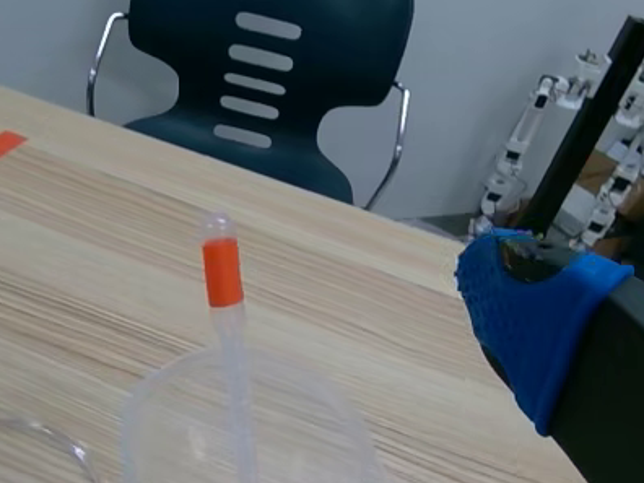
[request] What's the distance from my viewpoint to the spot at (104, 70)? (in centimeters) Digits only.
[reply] 114.0
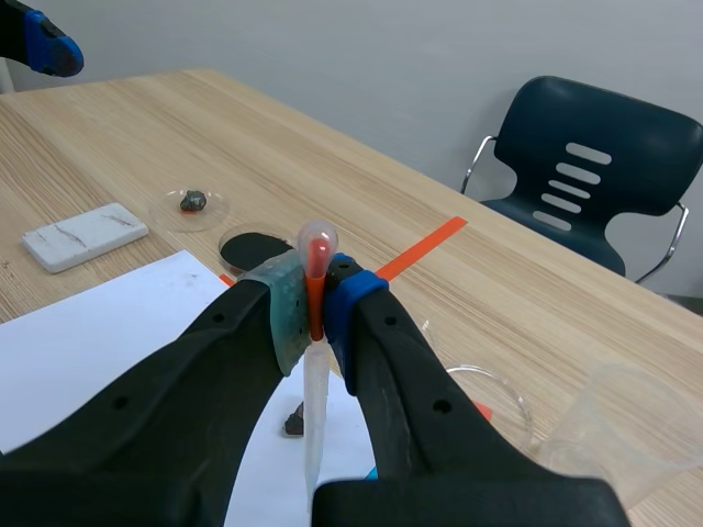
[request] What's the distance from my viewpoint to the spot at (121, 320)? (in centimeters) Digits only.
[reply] 38.5
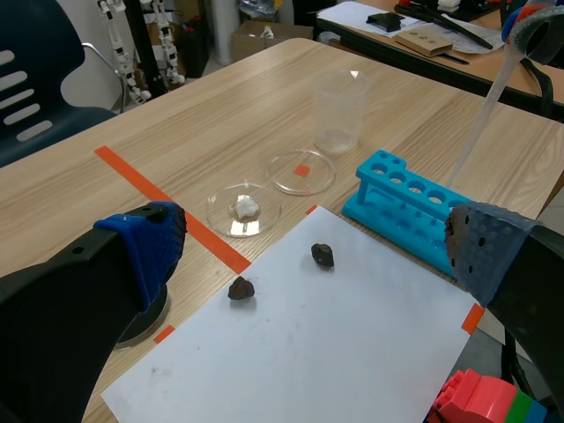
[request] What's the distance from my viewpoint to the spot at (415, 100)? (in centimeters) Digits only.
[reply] 61.8
